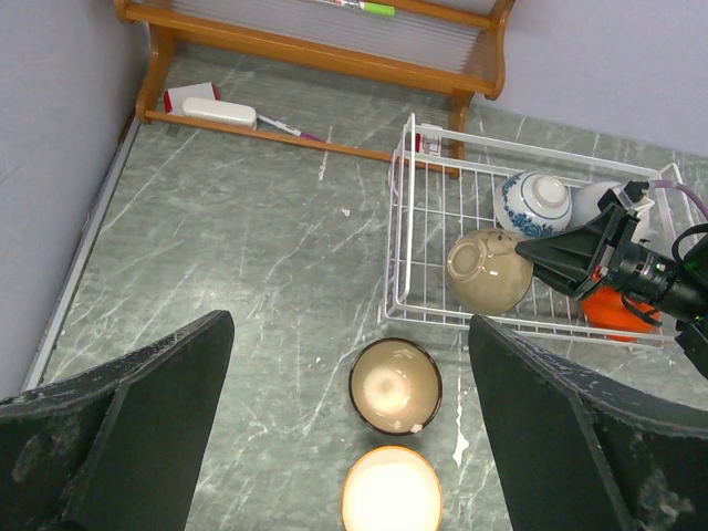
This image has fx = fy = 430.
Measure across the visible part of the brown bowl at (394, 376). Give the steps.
Actual size ≈ 10.9 cm
Edges: (395, 339), (395, 434)
Size in pixels = 434 - 339 = 95 px
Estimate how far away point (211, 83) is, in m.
0.69
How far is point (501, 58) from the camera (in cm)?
58.8
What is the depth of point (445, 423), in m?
0.56
